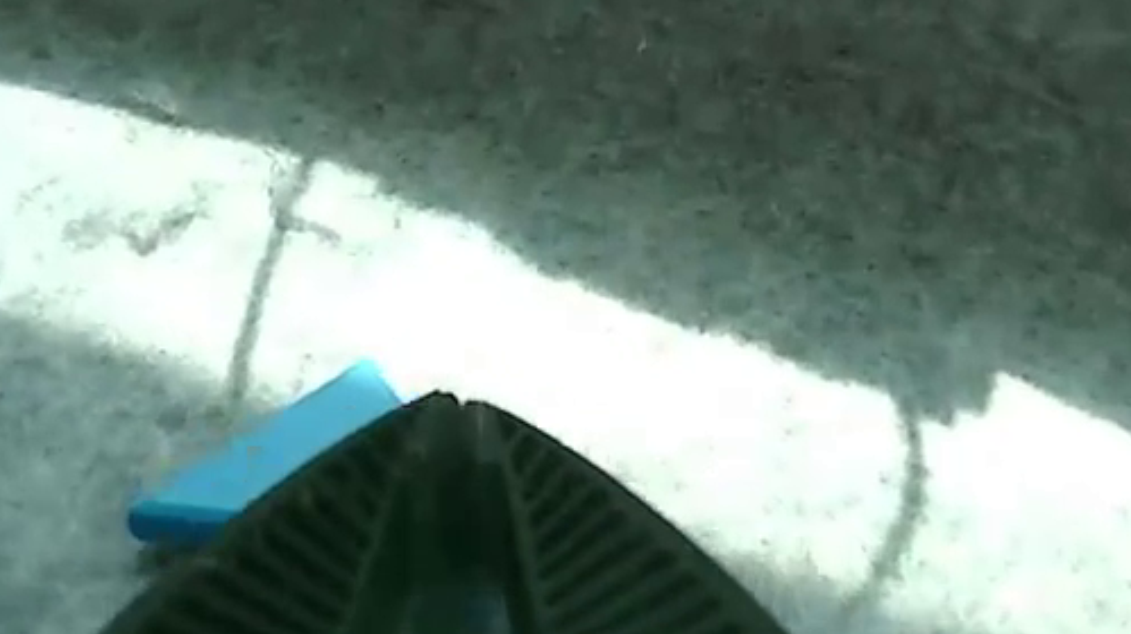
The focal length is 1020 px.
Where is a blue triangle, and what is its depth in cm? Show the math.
Pixel: (211, 490)
Edges: (141, 539), (383, 379)
Size in pixels = √((383 - 141)² + (539 - 379)²) = 290 px
Actual size ≈ 3.4 cm
Depth = focal length × actual size / size in pixels = 1020 × 3.4 / 290 = 12.0 cm
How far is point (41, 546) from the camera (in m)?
0.121
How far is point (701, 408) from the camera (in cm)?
14.0
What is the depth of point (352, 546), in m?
0.098
